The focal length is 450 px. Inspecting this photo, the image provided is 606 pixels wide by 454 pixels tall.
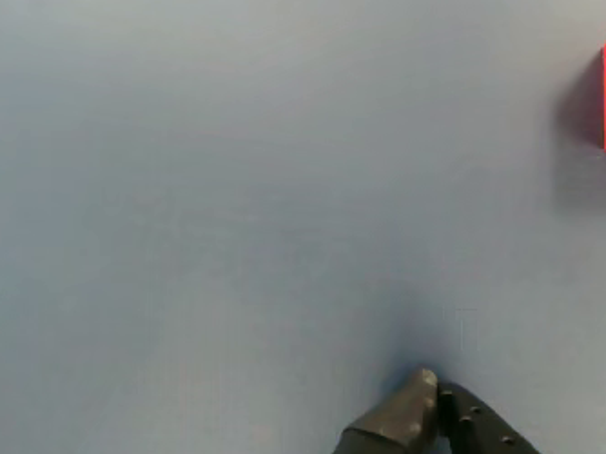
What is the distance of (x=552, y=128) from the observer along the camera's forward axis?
12.6 centimetres

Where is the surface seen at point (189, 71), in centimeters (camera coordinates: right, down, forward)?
(-3.6, -5.1, 15.0)

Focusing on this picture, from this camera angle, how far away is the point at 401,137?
13.4 centimetres

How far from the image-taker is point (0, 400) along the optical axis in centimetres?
14.8

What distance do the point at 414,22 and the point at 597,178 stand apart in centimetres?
7.3

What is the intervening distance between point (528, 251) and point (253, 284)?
82 mm

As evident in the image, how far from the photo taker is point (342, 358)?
12.9cm

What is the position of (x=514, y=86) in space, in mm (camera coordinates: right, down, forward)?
(65, -43, 129)

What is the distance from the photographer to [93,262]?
0.147 m

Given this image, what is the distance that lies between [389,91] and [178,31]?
0.240ft

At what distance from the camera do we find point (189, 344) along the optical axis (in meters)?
0.138

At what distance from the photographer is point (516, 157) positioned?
4.99 inches

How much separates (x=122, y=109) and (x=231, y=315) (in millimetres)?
76

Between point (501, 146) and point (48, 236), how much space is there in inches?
5.67

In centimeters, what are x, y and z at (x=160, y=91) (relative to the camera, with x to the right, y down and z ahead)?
(-4.6, -4.4, 15.1)

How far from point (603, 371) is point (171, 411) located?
0.123 metres

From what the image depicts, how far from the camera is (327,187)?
13.6 cm

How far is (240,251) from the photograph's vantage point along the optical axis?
0.139 metres
